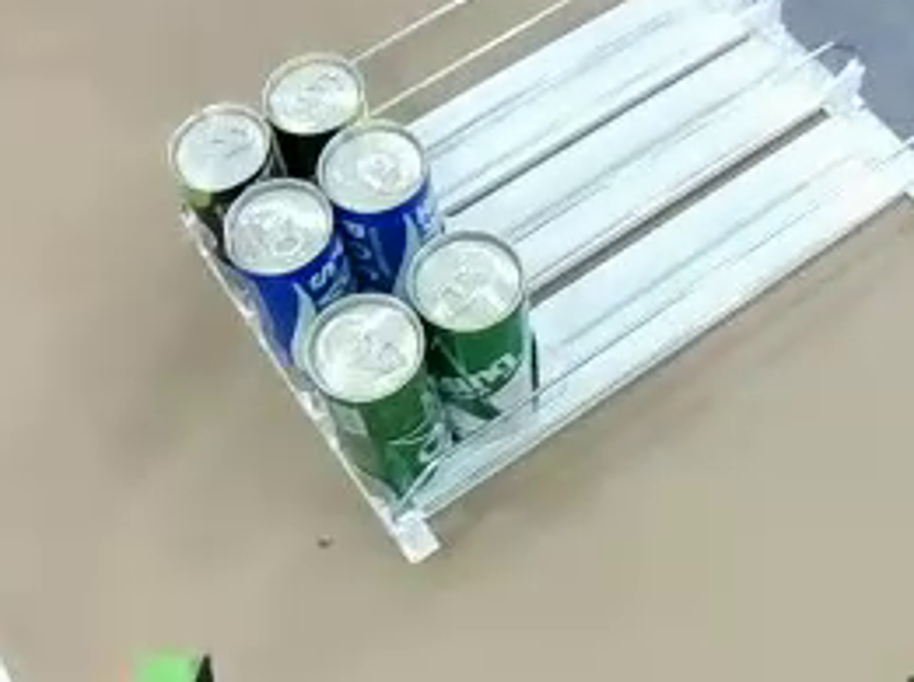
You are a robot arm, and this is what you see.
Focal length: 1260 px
Input: To slip past the blue can at (278,239) without contact, should the gripper travel along the left or right part of the frame?
Output: Right.
Input: One statement says the rack at (667,155) is right of the image centre; another says it is left. Which should be accepted, the second or the first?
Output: The first.
Input: To get the green can at (464,278) sliding away from the blue can at (278,239), which side of it do I hit, right or left, camera view?
Output: Left.
